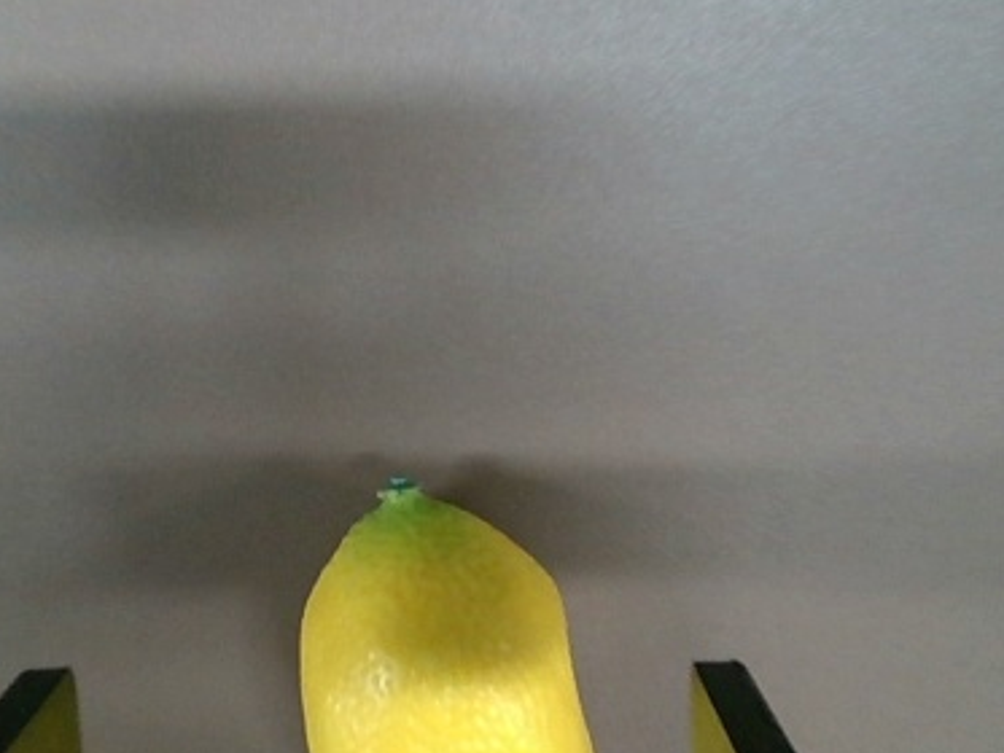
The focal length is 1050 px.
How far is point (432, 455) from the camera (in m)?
0.244
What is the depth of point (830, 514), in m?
0.244
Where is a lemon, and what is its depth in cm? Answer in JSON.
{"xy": [445, 727], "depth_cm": 20.0}
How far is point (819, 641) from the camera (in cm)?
25.1
